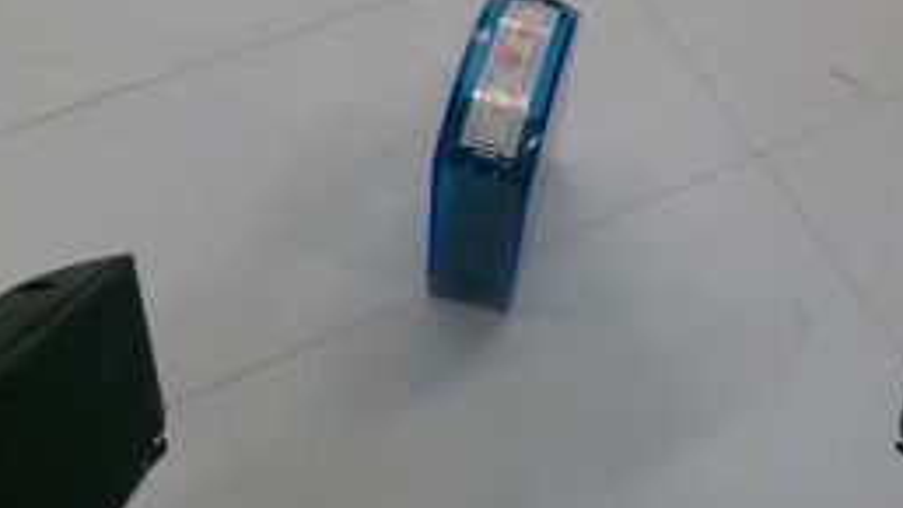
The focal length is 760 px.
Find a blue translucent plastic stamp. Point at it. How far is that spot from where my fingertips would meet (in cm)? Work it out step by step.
Where the fingertips would meet: pixel (513, 321), depth ≈ 10.8 cm
Blue translucent plastic stamp: pixel (512, 64), depth ≈ 14.4 cm
Ahead = object depth - fingertip depth = 14.4 - 10.8 = 3.6 cm
Right of the fingertips ≈ 0.2 cm
Down from the fingertips ≈ -5.0 cm
Total distance = √(ahead² + right² + down²) = √(3.6² + 0.2² + (-5.0)²) = 6.2 cm
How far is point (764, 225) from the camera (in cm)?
20.0
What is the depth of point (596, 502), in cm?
17.1
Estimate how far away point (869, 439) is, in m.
0.180
